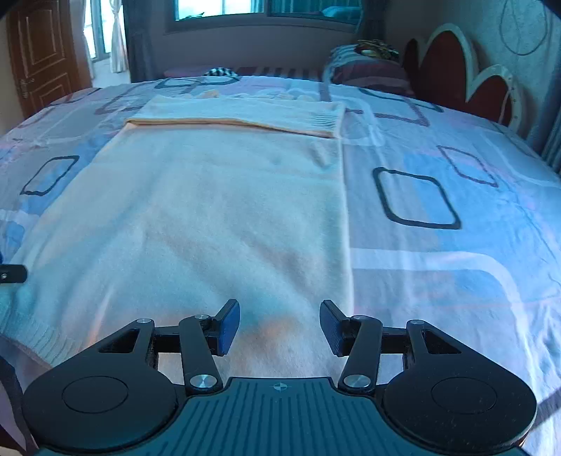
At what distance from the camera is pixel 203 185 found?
0.267m

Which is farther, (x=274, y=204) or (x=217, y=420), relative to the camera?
(x=274, y=204)

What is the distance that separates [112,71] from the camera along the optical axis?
9.102 ft

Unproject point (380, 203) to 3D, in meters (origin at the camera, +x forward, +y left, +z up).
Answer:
(0.268, -0.109, 0.043)

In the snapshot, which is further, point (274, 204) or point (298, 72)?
point (298, 72)

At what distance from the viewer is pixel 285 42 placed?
161.2 cm

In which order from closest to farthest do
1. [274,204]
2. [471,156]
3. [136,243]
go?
1. [136,243]
2. [274,204]
3. [471,156]

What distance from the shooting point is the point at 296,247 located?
21.6 cm

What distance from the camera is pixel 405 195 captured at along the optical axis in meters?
0.281

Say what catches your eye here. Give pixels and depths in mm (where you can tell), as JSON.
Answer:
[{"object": "window", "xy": [259, 14]}, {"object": "wooden door", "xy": [45, 52]}, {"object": "red headboard", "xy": [455, 70], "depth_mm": 910}]

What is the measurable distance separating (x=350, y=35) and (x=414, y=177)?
77.53 inches

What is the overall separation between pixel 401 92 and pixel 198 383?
5.226 ft

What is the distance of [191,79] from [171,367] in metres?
0.731

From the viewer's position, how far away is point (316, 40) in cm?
157.4

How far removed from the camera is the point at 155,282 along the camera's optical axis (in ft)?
0.605

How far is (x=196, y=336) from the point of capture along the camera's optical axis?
0.079 meters

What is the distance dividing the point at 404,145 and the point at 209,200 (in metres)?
0.323

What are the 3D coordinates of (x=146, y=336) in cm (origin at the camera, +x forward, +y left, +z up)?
(7.4, 4.4, -3.1)
